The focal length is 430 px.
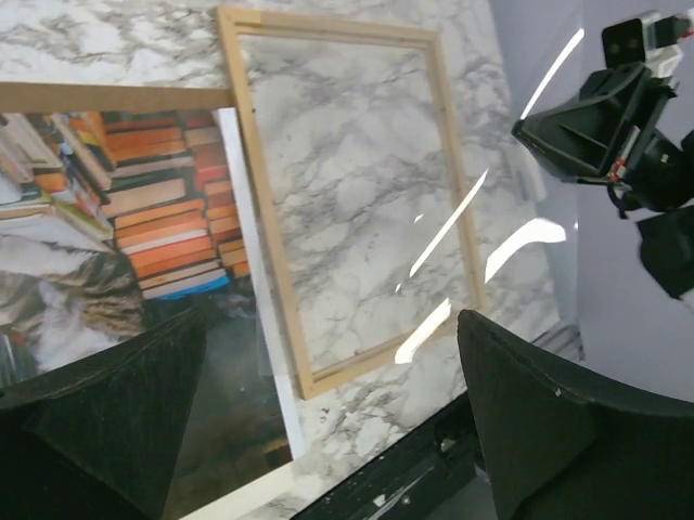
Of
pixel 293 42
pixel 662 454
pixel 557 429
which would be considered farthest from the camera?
pixel 293 42

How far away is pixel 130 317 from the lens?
15.56 inches

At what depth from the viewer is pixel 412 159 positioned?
60.8cm

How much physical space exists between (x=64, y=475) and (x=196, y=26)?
481 millimetres

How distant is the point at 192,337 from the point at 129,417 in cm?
4.0

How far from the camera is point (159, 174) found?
16.30 inches

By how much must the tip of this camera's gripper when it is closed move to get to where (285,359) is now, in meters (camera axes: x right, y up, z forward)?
(-0.067, -0.088, 0.334)

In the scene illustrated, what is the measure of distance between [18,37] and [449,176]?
526 mm

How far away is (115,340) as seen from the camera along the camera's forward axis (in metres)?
0.388

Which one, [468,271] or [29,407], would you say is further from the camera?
[468,271]

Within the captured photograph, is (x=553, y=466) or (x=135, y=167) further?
(x=135, y=167)

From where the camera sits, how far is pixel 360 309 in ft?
1.796

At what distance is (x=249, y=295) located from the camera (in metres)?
0.462

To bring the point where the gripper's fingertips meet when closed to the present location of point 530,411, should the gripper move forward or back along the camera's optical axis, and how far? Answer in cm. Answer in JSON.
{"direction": "back", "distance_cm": 5.9}

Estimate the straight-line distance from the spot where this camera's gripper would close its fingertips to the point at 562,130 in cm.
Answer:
29.3

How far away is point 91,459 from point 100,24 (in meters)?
0.446

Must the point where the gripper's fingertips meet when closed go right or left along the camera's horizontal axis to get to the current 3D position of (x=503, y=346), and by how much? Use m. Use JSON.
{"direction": "right", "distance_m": 0.045}

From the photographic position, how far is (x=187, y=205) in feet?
1.403

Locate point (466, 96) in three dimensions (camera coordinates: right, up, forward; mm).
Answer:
(187, 272, 682)

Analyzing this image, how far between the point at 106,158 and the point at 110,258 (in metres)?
0.092

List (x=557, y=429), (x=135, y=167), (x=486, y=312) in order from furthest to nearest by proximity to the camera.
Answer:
(x=486, y=312), (x=135, y=167), (x=557, y=429)

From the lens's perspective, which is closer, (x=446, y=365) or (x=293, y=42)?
(x=293, y=42)

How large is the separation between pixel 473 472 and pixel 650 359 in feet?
1.239

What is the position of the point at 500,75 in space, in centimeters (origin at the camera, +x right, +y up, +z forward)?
(26.1, 33.1, 73.5)

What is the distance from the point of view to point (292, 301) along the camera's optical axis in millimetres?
489

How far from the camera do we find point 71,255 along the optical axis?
37.0 cm

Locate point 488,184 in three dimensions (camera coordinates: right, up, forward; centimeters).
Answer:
(22.8, 13.4, 70.3)
